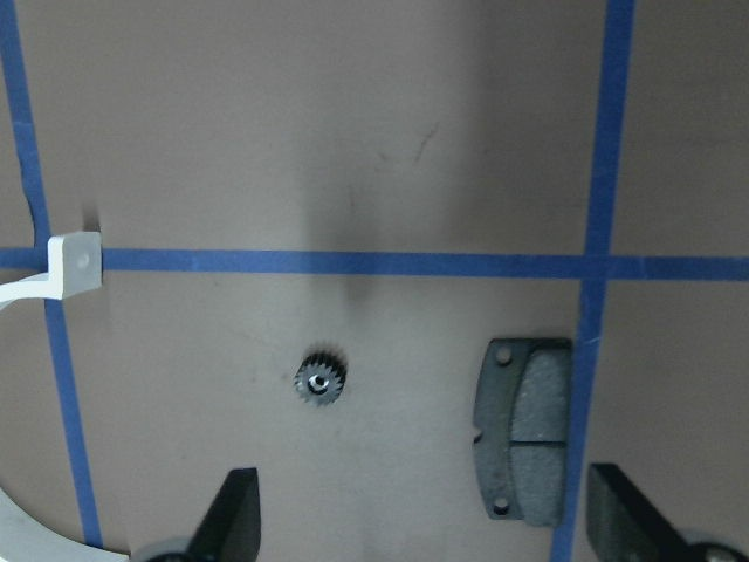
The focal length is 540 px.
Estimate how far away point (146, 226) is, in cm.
25.0
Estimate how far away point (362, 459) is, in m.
0.27
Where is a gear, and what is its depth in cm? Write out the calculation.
Pixel: (321, 375)
Endpoints: (309, 401), (332, 355)
Size in the image = sqrt((332 - 309)^2 + (401 - 355)^2) = 51 px
True size: about 2.6 cm
Distance = focal length * true size / size in the image = 540 * 2.6 / 51 = 27.5 cm
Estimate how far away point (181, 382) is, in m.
0.27
